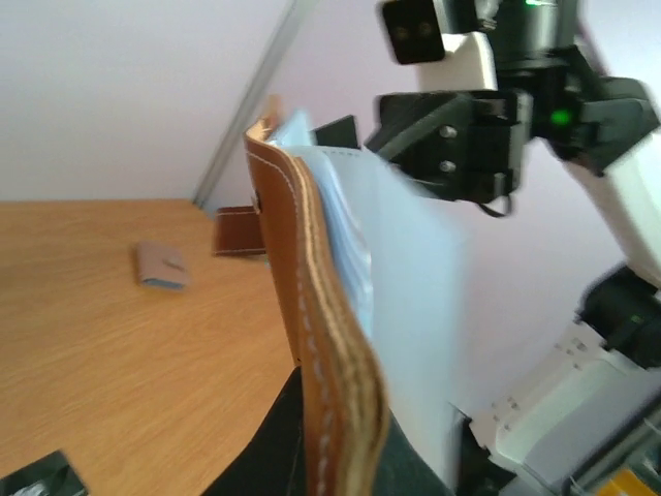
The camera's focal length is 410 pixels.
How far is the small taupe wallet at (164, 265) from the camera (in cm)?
69.2
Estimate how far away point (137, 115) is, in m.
0.74
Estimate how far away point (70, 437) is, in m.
0.40
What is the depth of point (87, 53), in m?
0.60
